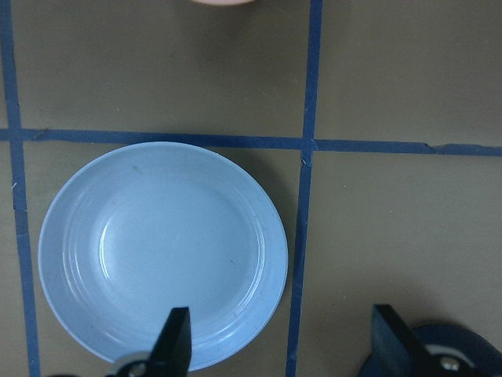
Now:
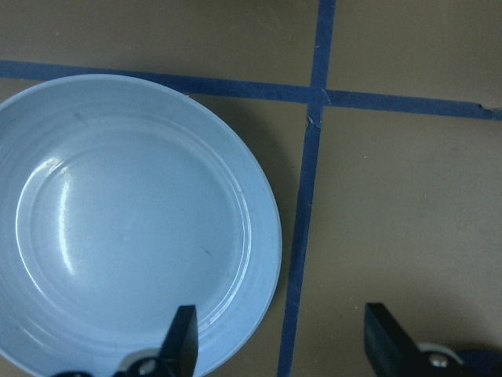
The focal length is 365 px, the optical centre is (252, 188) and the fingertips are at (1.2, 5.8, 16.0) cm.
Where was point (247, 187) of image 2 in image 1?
[260, 212]
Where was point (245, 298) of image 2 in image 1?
[262, 294]
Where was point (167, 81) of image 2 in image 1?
[198, 140]
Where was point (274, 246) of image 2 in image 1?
[282, 254]
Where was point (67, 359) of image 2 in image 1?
[130, 348]
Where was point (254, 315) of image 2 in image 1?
[269, 306]
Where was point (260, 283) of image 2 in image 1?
[272, 283]
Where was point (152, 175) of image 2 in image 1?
[189, 207]
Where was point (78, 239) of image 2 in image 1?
[136, 258]
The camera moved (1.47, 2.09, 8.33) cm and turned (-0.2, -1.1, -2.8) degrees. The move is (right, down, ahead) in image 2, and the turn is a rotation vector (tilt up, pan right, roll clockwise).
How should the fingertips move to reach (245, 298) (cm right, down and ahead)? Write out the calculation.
Match in image 1: (262, 294)
Lens distortion: small
Corrected for the turn = (262, 294) rotated by (0.2, 1.1, 2.8) degrees = (264, 293)
Shift in x = 264 - 245 = 19 px
Pixels from centre = 264 - 252 = 12 px
Depth = (focal length × move right - pixels from centre × move ahead) / shift = (365 × 1.47 - 12 × 8.33) / 19 = (536.55 - 99.96) / 19 = 436.59 / 19 = 23.0 cm
Right of the camera = (x - centre x) × depth / focal length = (245 - 252) × 23.0 / 365 = -0.4 cm
Down from the camera = (y - centre y) × depth / focal length = (298 - 188) × 23.0 / 365 = 6.9 cm
From the fingertips = (right, down, depth) - fingertips = (-0.4, 6.9, 23.0) - (1.2, 5.8, 16.0) = (-1.6, 1.1, 7.0) cm
If I closed now, would that point be between the fingertips? no
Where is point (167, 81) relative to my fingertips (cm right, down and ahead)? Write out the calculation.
Match in image 1: (198, 140)
Lens distortion: small
Corrected for the turn = (198, 140) rotated by (0.2, 1.1, 2.8) degrees = (208, 136)
Shift in y = 136 - 81 = 55 px
Pixels from centre = 136 - 188 = -52 px
Depth = (focal length × move down - pixels from centre × move ahead) / shift = (365 × 2.09 - (-52) × 8.33) / 55 = (762.85 - (-433.16)) / 55 = 1196.01 / 55 = 21.7 cm
Right of the camera = (x - centre x) × depth / focal length = (167 - 252) × 21.7 / 365 = -5.1 cm
Down from the camera = (y - centre y) × depth / focal length = (81 - 188) × 21.7 / 365 = -6.4 cm
From the fingertips = (right, down, depth) - fingertips = (-5.1, -6.4, 21.7) - (1.2, 5.8, 16.0) = (-6.3, -12.2, 5.7) cm
If I closed now, would that point be between the fingertips? no
